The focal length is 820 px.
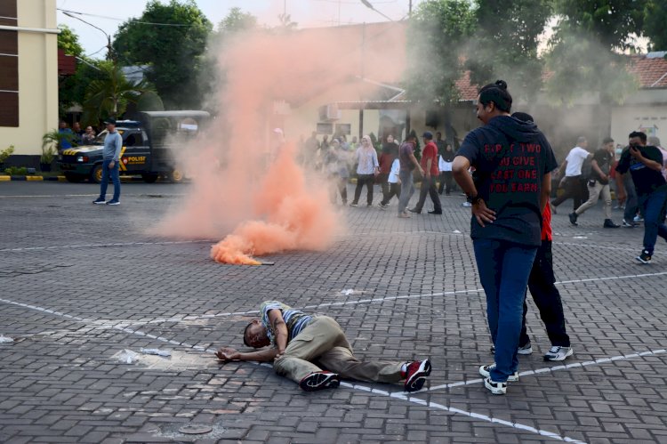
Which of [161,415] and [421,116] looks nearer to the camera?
[161,415]

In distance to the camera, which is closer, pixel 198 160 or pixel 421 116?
pixel 198 160

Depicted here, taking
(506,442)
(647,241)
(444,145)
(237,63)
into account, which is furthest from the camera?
(444,145)

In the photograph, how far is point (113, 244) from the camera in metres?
12.3

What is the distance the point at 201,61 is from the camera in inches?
619

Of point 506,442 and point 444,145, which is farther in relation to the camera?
point 444,145

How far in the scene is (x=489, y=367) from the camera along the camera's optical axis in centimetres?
534

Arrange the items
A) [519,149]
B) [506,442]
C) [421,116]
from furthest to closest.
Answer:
1. [421,116]
2. [519,149]
3. [506,442]

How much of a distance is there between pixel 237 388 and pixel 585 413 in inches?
82.8

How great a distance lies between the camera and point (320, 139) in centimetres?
2383

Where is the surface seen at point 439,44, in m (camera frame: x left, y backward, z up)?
(-4.19, -32.53, 6.98)

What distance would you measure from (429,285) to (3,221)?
9.39 m

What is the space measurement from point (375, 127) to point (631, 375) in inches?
1404

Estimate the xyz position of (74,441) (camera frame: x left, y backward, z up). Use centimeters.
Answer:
(132, -420, -112)

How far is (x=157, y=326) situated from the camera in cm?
684

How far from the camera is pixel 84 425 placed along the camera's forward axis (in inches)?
175

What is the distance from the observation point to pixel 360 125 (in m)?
35.2

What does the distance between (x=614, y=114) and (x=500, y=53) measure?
6399mm

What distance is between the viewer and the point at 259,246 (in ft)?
37.4

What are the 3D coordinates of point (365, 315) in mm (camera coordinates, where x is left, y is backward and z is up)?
(-294, -7477, -846)

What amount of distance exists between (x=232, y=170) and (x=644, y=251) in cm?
674

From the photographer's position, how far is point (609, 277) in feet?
32.7

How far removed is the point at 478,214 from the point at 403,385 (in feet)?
3.90
